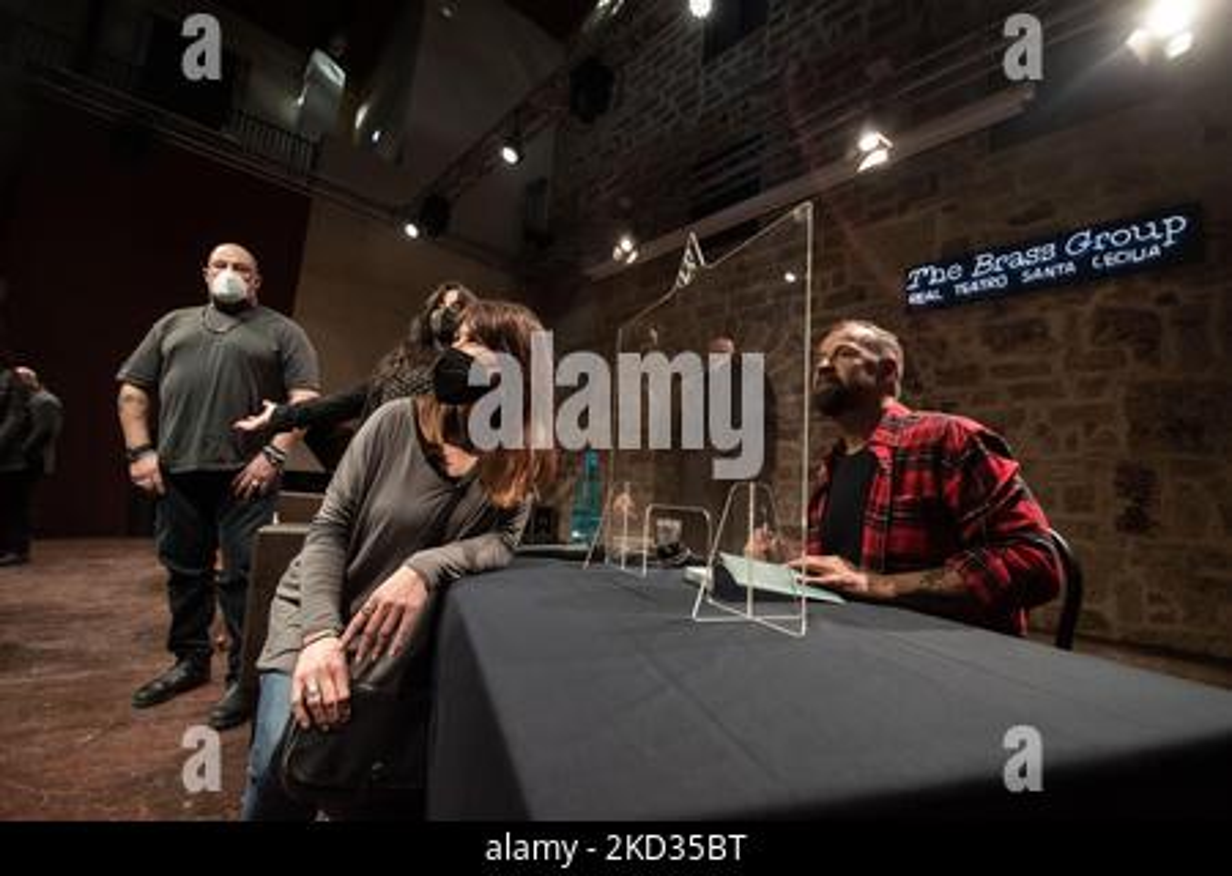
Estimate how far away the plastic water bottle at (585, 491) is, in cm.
193.6
